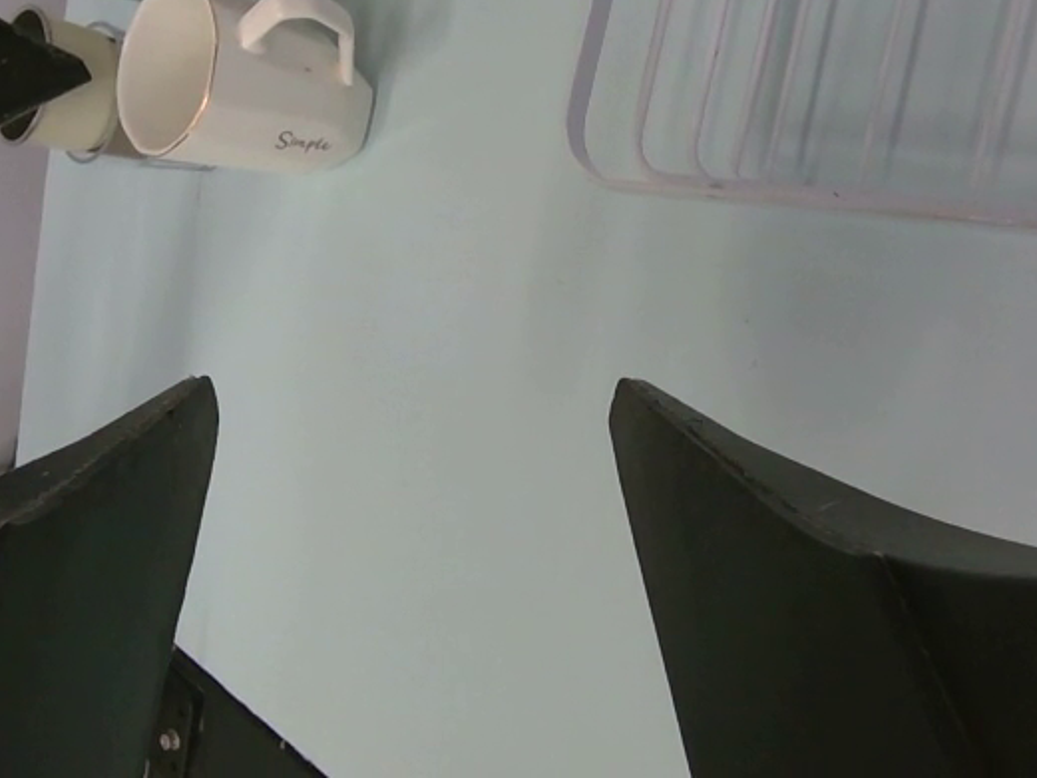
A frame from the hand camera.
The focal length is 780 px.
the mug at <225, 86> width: 3.0 in
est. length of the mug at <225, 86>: 4.9 in
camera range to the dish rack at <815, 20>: 10.9 in
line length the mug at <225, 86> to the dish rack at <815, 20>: 9.3 in
